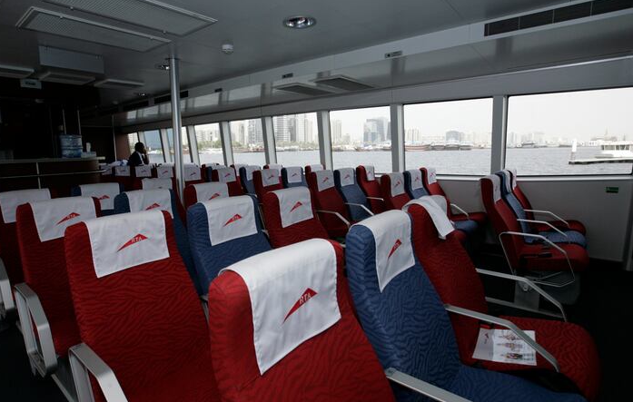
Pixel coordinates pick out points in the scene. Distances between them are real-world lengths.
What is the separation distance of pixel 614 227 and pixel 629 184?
0.50 m

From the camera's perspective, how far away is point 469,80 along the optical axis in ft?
17.2

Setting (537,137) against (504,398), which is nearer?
(504,398)

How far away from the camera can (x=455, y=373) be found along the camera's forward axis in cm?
141

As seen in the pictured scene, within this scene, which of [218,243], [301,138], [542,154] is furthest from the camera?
[301,138]

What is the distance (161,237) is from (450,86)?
495cm

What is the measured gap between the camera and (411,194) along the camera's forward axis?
4.66 meters

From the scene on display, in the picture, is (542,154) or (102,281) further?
(542,154)

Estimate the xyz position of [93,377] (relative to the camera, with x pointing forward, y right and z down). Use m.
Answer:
(1.19, -0.74, 0.59)

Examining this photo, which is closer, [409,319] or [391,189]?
[409,319]

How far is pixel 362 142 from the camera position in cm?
701

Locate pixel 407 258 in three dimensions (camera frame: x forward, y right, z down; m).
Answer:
(1.41, 0.34, 0.22)

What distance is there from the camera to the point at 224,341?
2.47ft

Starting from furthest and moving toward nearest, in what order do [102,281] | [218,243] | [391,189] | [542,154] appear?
1. [542,154]
2. [391,189]
3. [218,243]
4. [102,281]

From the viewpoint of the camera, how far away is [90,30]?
10.9 ft

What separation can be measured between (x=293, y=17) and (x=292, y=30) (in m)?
0.35

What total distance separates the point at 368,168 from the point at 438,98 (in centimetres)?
147

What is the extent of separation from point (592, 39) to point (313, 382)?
13.4ft

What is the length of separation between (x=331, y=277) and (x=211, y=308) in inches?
14.4

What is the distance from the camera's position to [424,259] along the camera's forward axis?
1.59m

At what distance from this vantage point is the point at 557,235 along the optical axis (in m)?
3.73

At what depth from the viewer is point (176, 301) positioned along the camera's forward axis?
1.51 m

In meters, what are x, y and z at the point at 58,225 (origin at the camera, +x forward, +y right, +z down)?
(1.92, -1.38, 0.13)
